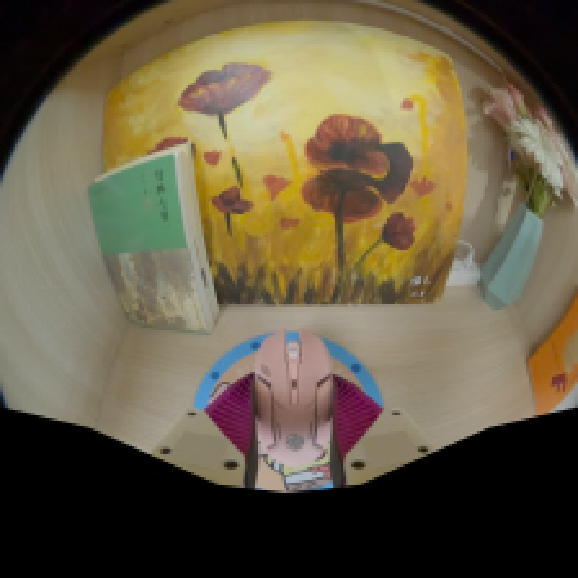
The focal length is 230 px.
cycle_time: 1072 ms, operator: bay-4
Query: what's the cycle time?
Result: 1072 ms
Query: Point [434, 378]: more than 100 millimeters from the lens or not?
Result: Yes.
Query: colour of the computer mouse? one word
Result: Pink
Query: How far into the scene is the point located at [298, 169], counting from the camera?
Result: 214 millimeters.
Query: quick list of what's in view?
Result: A flower painting, a book, a computer mouse on a round mat, a vase of flowers, a white plug or adapter, and part of an orange item at the right edge.
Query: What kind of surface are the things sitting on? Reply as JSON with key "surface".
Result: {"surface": "light wood-grain"}
